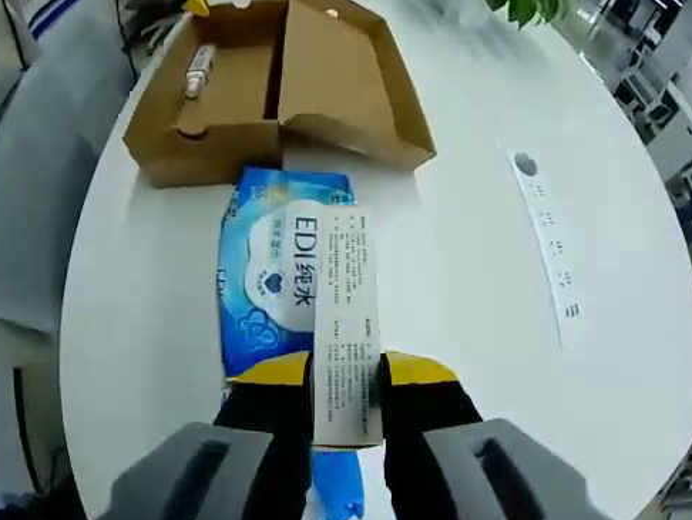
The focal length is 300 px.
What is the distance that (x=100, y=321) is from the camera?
23.1 cm

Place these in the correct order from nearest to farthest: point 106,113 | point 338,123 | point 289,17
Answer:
point 338,123
point 289,17
point 106,113

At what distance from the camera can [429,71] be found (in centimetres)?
40.3

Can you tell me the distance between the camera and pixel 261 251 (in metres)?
0.24

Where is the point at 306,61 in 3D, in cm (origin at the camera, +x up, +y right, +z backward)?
(21.4, -4.4, -27.3)

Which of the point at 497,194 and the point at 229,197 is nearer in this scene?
the point at 229,197

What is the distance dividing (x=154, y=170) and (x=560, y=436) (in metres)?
0.54

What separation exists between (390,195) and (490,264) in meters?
0.13

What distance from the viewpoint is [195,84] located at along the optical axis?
0.32 m

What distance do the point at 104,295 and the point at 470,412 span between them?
0.33 metres

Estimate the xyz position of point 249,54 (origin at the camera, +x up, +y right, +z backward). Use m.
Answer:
(0.318, -0.155, -0.374)

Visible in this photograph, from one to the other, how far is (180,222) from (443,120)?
14.00 inches

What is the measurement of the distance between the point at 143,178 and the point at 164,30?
2.25 metres

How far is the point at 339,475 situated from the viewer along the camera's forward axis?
0.17m

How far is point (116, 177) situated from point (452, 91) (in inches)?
19.57

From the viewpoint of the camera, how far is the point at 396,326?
26.7cm

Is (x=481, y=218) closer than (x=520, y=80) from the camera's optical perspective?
Yes

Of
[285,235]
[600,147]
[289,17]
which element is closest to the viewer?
[285,235]

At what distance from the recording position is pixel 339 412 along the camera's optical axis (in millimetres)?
105

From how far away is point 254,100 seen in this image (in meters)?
0.34

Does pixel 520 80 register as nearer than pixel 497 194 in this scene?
No

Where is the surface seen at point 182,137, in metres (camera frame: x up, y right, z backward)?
(0.103, -0.144, -0.219)

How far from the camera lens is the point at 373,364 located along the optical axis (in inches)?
4.52
